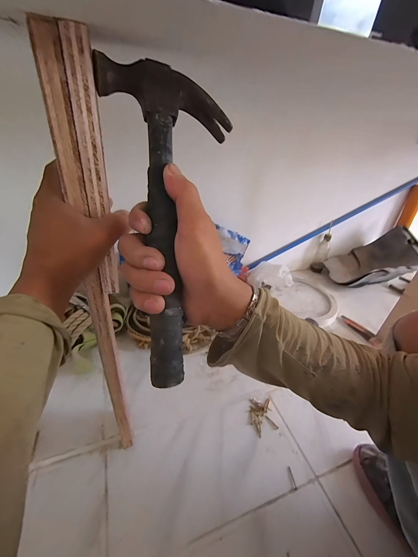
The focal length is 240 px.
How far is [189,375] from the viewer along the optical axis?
2.166 ft

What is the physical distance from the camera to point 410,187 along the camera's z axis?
1076 mm

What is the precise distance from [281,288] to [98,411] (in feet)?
2.494

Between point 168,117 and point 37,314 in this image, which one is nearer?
point 37,314

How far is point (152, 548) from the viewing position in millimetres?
422

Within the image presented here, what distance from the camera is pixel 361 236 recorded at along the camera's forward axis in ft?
3.907

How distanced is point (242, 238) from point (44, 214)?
0.668 metres

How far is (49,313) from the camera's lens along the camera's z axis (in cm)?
18.7

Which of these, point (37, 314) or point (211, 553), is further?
point (211, 553)

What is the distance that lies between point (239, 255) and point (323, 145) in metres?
0.682

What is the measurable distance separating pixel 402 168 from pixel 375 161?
0.476ft

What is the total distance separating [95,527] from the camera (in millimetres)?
422

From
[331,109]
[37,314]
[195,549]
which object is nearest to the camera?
[37,314]

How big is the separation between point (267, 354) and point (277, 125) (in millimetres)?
1038

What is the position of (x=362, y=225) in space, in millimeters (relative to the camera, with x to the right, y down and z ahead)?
(744, -256, 1155)

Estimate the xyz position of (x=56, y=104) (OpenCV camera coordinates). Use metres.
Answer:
(-0.121, -0.139, 0.190)

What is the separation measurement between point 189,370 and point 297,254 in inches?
29.88

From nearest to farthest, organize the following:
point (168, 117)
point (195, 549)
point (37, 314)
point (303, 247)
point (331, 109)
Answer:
point (37, 314)
point (168, 117)
point (195, 549)
point (331, 109)
point (303, 247)

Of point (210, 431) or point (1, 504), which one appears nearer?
point (1, 504)

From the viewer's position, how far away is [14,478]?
128 millimetres

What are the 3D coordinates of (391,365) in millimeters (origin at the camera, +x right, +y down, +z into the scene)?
(208, 99, 272)

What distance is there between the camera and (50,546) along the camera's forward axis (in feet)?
1.287

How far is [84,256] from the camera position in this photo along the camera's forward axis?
228mm
